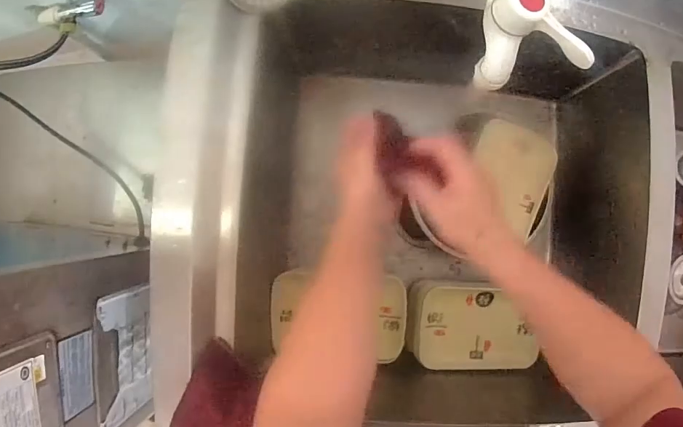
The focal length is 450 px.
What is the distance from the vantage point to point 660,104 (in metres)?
0.419

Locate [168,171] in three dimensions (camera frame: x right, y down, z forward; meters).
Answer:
(-0.173, -0.044, 0.426)

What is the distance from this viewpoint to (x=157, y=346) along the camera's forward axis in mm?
425

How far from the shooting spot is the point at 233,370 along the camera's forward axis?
1.419ft

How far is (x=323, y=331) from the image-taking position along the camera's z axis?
0.366 meters

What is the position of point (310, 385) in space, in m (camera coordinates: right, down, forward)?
(-0.025, 0.137, 0.339)

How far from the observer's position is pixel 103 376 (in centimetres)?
43.0

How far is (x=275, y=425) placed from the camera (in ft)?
1.077

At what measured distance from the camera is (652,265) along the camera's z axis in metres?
0.414

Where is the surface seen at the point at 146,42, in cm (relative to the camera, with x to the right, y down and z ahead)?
(-35.8, -32.5, 73.2)

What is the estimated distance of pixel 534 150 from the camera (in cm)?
61.1

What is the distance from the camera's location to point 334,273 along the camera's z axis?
1.285 ft
